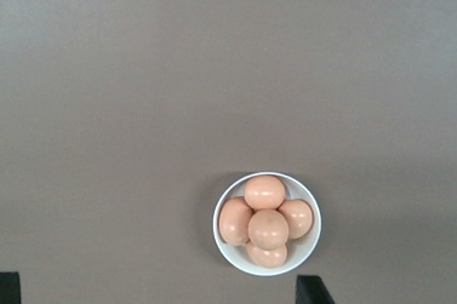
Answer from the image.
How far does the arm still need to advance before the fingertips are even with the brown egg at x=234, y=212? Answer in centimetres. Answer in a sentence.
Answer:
Along the tool axis, the brown egg at x=234, y=212 sits beyond the tool tip by 34.2 centimetres.
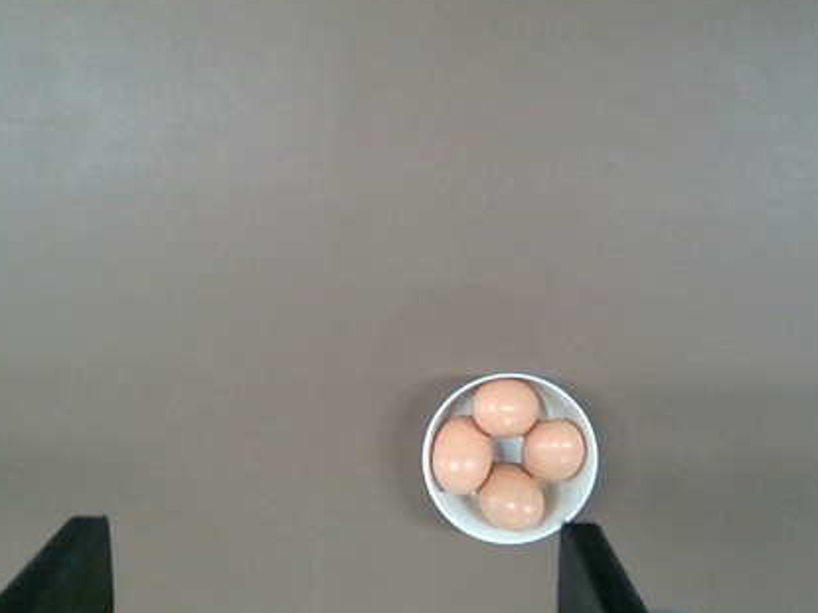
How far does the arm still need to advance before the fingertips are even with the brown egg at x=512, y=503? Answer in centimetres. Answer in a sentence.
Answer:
Along the tool axis, the brown egg at x=512, y=503 sits beyond the tool tip by 33.0 centimetres.
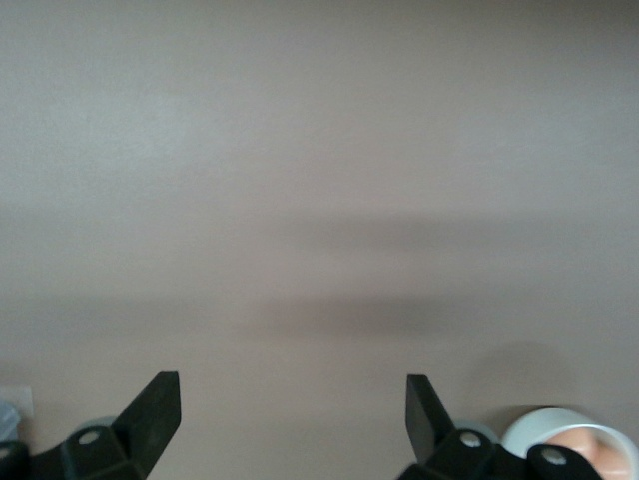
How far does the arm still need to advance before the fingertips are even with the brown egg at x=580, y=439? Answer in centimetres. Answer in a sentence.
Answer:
Along the tool axis, the brown egg at x=580, y=439 sits beyond the tool tip by 16.1 centimetres.
